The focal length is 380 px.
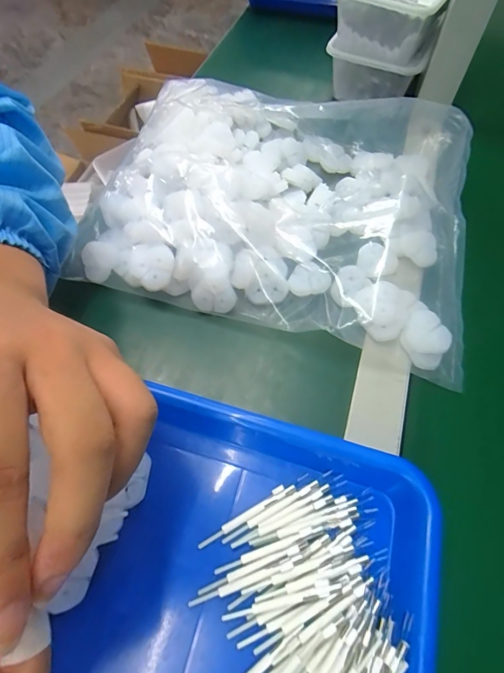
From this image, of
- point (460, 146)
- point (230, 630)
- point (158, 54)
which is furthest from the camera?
point (158, 54)

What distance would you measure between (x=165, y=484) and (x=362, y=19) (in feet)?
1.583

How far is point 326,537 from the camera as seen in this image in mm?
250

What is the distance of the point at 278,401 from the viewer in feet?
1.064

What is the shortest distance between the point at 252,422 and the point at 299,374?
0.072m

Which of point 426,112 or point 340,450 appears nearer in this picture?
point 340,450

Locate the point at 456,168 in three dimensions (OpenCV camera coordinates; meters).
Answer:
(0.203, -0.168, 0.364)

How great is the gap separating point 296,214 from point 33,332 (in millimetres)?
245

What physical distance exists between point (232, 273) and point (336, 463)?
177 mm

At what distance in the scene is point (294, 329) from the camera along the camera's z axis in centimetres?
30.7

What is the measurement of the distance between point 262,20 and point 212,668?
0.754 metres

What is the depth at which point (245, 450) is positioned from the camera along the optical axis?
0.280 m

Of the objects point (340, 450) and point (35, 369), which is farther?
point (340, 450)

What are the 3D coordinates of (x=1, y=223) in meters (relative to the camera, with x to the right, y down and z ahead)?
(-0.152, -0.069, 0.228)

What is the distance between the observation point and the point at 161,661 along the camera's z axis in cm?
23.2

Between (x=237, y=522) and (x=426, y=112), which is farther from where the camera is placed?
(x=426, y=112)

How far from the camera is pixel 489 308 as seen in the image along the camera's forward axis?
30.52 inches

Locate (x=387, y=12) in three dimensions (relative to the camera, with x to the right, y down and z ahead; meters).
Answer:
(0.138, -0.331, 0.361)

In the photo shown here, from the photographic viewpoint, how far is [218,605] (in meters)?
0.239

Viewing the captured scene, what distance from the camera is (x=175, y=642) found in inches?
9.25

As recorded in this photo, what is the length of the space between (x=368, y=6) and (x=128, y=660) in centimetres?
57.0

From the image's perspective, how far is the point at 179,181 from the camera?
329mm

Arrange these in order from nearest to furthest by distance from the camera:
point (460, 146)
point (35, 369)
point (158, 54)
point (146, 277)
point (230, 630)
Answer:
point (35, 369) < point (230, 630) < point (146, 277) < point (460, 146) < point (158, 54)
